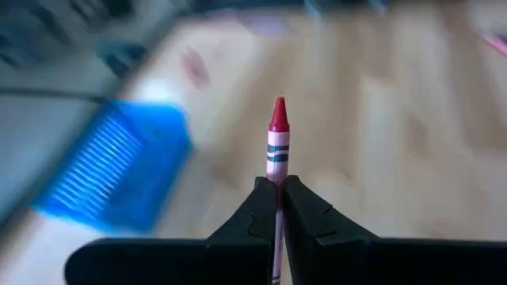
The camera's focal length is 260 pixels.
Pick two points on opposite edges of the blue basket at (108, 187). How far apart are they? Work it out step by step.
Real span ~ 14.8 cm
Edge pixels: (89, 225), (146, 104)
Span in the image = sqrt((146 - 89)**2 + (225 - 104)**2) = 134 px
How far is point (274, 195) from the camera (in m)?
0.09
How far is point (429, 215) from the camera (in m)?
0.22
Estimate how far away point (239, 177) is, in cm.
29.6
